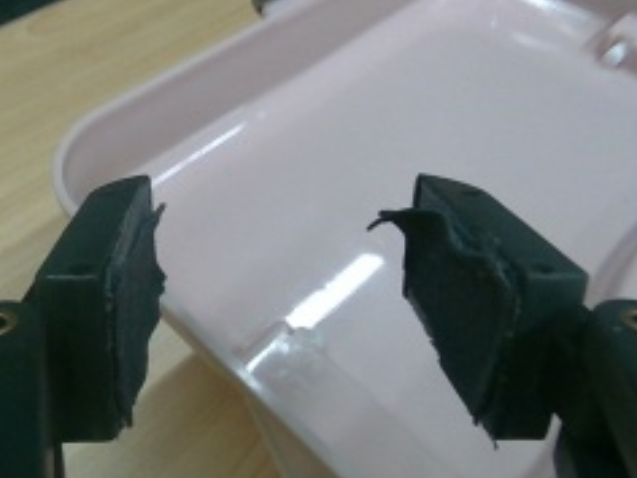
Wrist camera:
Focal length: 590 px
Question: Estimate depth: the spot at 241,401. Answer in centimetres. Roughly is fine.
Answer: 22

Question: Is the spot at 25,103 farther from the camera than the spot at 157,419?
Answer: Yes

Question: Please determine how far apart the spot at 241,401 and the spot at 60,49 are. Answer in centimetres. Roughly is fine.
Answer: 22

